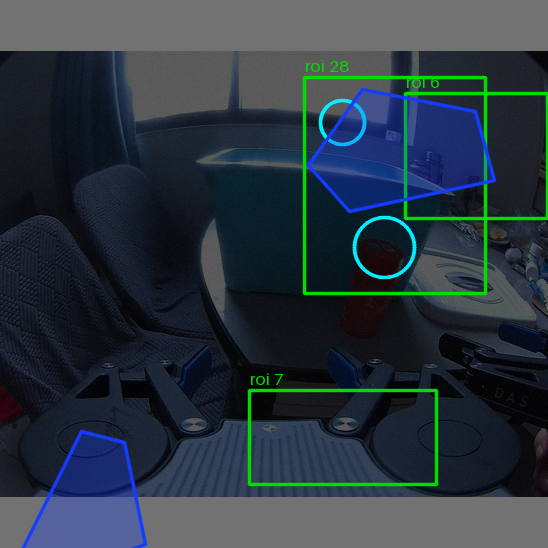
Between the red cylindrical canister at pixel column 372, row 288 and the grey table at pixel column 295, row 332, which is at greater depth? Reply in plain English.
I think the grey table.
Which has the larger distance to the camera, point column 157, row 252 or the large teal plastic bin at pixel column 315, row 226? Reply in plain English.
Point column 157, row 252 is deeper.
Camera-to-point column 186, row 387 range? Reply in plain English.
I'd estimate 99 mm.
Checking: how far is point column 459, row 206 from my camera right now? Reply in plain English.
832 mm or so.
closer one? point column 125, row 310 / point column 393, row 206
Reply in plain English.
Point column 393, row 206 sits closer.
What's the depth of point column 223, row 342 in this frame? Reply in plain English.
That's 301 mm.
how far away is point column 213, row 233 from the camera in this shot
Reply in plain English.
I'd estimate 524 mm.
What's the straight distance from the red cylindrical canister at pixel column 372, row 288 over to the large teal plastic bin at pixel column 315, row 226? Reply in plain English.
Around 94 mm, point to point.
